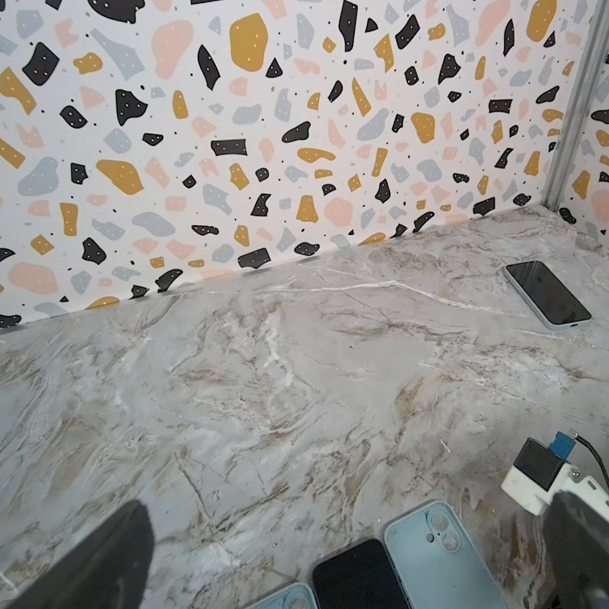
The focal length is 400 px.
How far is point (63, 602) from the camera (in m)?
0.065
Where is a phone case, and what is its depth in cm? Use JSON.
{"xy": [445, 575], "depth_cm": 36.7}
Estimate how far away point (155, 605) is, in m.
0.355
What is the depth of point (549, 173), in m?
0.889
